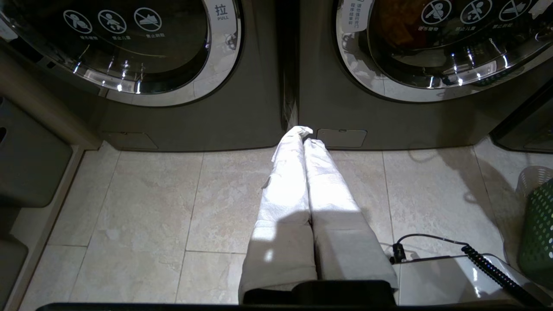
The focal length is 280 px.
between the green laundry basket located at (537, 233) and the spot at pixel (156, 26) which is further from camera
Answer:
the green laundry basket located at (537, 233)
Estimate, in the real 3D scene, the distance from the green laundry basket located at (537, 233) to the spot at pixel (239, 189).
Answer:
35.9 inches
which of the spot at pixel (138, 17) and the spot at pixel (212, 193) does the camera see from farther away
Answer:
the spot at pixel (212, 193)
